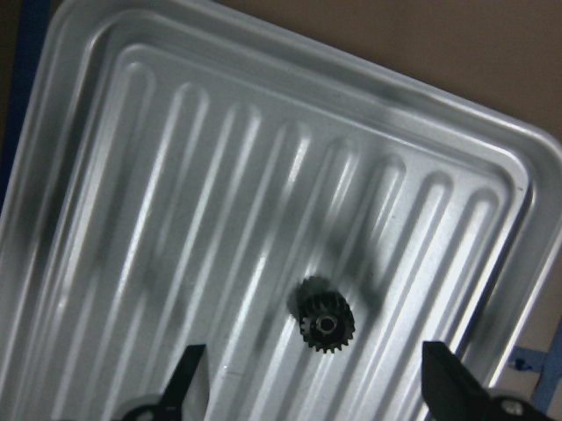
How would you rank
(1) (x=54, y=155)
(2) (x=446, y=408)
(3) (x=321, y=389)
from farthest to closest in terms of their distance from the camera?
(3) (x=321, y=389)
(1) (x=54, y=155)
(2) (x=446, y=408)

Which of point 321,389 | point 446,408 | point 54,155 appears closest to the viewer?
point 446,408

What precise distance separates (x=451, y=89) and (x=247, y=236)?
0.323 feet

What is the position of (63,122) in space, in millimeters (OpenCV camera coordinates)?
(-82, -32, 150)

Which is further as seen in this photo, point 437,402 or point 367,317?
point 367,317

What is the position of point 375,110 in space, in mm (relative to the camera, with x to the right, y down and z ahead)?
(34, -37, 155)

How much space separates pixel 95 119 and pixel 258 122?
0.06 metres

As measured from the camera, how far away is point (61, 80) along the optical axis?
0.14 meters

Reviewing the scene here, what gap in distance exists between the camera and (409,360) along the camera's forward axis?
0.17 metres

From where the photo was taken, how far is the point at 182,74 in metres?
0.15

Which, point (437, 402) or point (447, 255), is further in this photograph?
point (447, 255)

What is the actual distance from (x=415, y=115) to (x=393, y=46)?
2.8 centimetres

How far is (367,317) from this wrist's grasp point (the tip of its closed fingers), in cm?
2.9

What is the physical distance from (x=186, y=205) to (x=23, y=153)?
61 millimetres

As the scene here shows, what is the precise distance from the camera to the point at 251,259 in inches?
6.46

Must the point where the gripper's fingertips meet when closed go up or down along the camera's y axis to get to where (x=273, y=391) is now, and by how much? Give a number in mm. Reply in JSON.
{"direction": "down", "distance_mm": 19}

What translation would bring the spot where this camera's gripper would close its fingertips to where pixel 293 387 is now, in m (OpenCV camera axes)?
(-0.008, 0.017, 0.014)

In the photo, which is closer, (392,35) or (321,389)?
(392,35)

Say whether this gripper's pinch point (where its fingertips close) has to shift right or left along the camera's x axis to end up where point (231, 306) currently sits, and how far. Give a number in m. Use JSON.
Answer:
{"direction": "left", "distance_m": 0.033}

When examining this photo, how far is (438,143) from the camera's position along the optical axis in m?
0.16

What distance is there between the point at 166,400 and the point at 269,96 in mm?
108

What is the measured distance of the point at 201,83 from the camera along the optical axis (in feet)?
0.50

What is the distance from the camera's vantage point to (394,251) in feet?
0.54

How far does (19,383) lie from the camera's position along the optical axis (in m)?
0.17

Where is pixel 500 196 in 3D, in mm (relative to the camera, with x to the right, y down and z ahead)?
(86, -5, 162)

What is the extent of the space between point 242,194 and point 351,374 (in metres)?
0.09

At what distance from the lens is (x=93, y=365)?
170 millimetres
